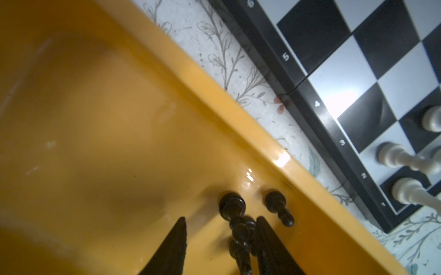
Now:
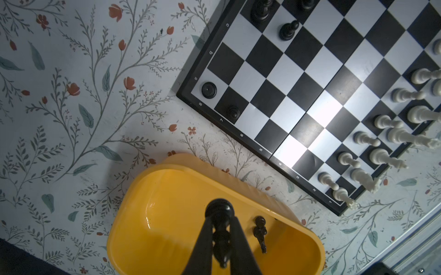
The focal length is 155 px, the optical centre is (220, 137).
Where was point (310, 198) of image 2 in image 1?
[340, 195]
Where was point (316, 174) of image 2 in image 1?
[374, 144]
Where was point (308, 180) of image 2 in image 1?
[359, 153]
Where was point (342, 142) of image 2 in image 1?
[438, 84]
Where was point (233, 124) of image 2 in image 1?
out of view
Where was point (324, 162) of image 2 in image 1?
[397, 120]
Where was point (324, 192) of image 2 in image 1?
[380, 184]
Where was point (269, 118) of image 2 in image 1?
out of view
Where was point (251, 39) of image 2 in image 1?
out of view
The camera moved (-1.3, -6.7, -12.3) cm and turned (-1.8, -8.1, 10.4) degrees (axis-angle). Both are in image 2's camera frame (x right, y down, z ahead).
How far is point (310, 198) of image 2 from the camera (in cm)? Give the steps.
Match in image 1: (340, 195)
Lens distortion: small
Without the rotation = (340, 195) rotated by (1.8, 8.1, -10.4) degrees = (388, 170)
Shift in x = 388 - 310 = 78 px
Pixels from centre = 388 - 220 = 168 px
Depth = (focal length · move right - pixels from centre · move ahead) / shift = (155 · (-1.3) - 168 · (-12.3)) / 78 = (-201.5 - (-2066.4)) / 78 = 1864.9 / 78 = 23.9 cm
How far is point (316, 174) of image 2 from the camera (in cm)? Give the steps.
Match in image 1: (374, 144)
Lens distortion: small
Without the rotation = (374, 144) rotated by (1.8, 8.1, -10.4) degrees = (423, 105)
Shift in x = 423 - 316 = 107 px
Pixels from centre = 423 - 220 = 203 px
Depth = (focal length · move right - pixels from centre · move ahead) / shift = (155 · (-1.3) - 203 · (-12.3)) / 107 = (-201.5 - (-2496.9)) / 107 = 2295.4 / 107 = 21.5 cm
